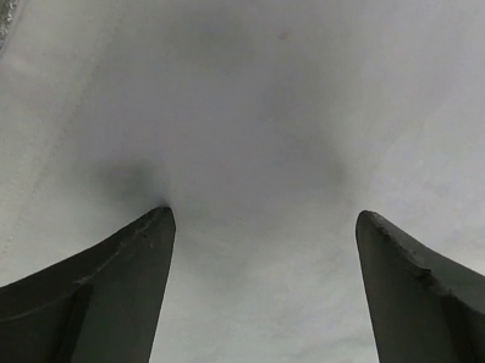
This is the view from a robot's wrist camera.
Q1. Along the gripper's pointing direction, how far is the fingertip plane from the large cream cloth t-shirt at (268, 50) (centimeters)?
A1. 3

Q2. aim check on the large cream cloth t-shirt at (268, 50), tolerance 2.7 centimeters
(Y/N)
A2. N.

